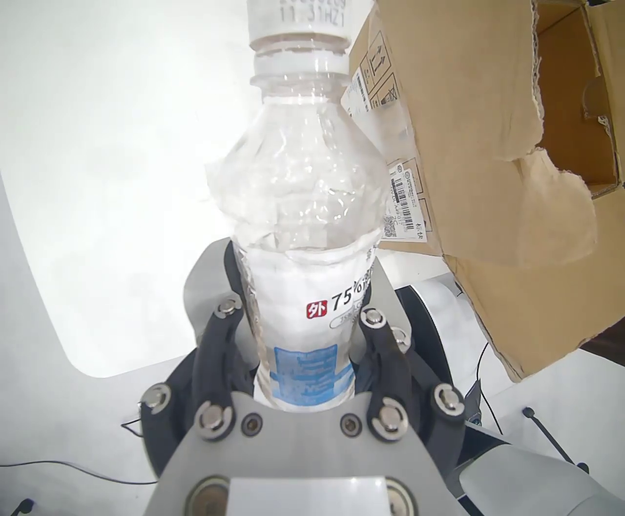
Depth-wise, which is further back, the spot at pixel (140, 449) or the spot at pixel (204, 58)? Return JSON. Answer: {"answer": "spot at pixel (140, 449)"}
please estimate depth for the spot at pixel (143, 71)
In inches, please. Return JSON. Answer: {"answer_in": 11.5}
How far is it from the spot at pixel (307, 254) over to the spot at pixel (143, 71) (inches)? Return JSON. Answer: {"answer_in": 15.7}
